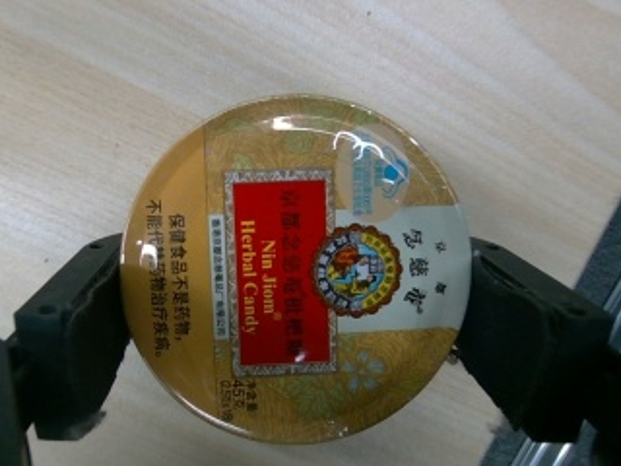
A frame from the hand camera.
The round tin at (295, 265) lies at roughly 7.4cm from the camera.
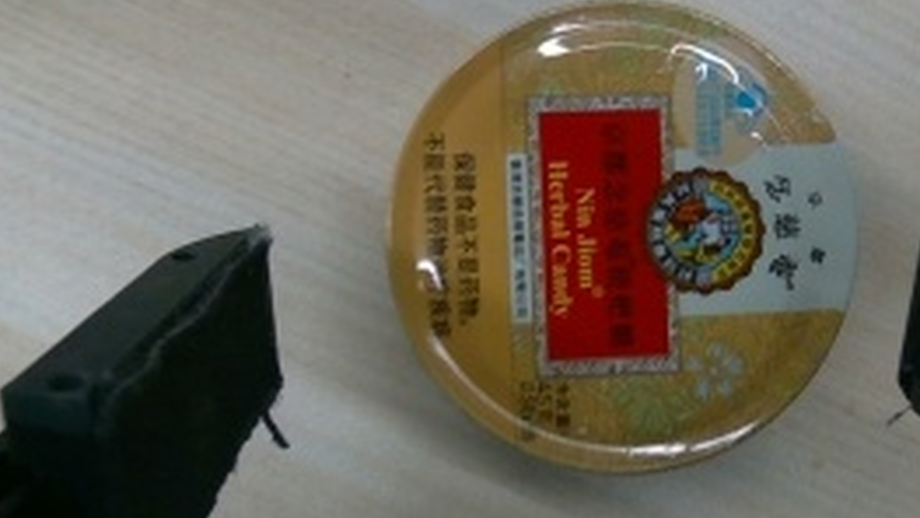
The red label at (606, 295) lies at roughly 10.9cm from the camera.
